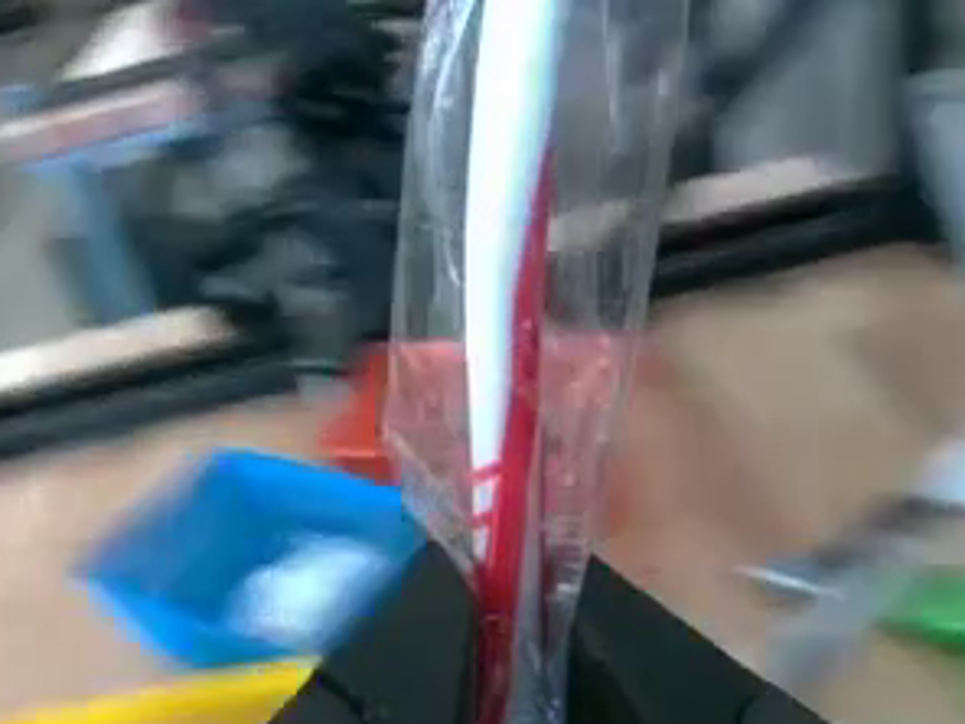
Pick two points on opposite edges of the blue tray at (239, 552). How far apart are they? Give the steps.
Actual size ≈ 12.6 cm
Edge pixels: (159, 654), (341, 472)
Size in pixels = √((341 - 159)² + (654 - 472)²) = 257 px
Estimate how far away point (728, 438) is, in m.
0.59
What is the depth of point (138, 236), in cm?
192.7
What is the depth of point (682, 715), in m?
0.07
